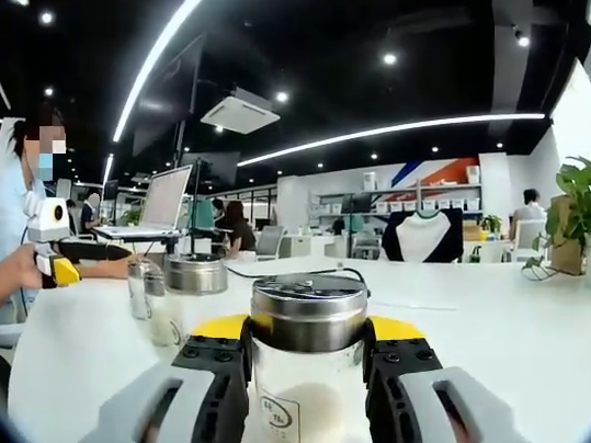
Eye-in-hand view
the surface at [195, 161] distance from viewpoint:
74.1 in.
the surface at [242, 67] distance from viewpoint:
102.4 in.
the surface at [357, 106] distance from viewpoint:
137.1 in.
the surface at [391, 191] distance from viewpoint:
193.2 in.
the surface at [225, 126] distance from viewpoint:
135.4 in.
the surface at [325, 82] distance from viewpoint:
115.3 in.
